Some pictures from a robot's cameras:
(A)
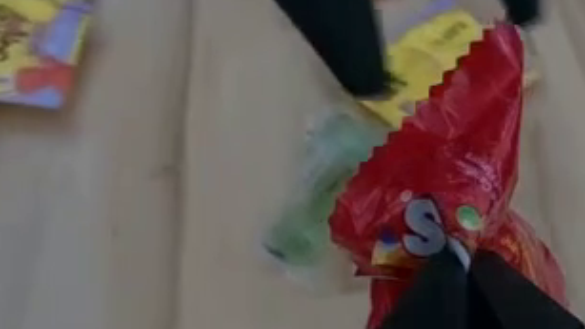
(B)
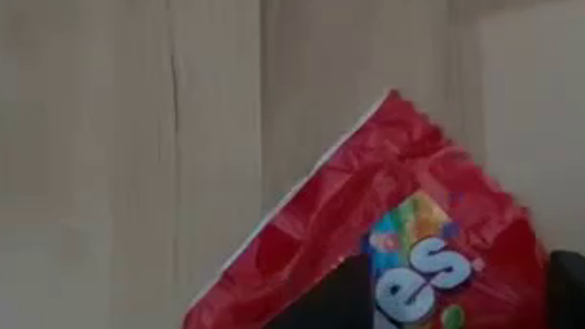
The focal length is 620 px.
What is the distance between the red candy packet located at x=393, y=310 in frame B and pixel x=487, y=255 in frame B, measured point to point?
1.9 centimeters

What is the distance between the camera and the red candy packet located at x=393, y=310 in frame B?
10.6 centimeters

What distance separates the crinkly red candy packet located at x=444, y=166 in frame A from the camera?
10.9 centimeters

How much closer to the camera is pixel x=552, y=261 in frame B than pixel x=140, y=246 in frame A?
19.8 centimeters

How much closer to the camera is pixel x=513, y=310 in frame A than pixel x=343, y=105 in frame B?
4.8 centimeters

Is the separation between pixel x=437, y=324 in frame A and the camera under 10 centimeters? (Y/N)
Y

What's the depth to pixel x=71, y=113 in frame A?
34.4 centimeters

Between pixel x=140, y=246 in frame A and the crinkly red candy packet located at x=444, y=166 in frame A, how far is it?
21.1 centimeters

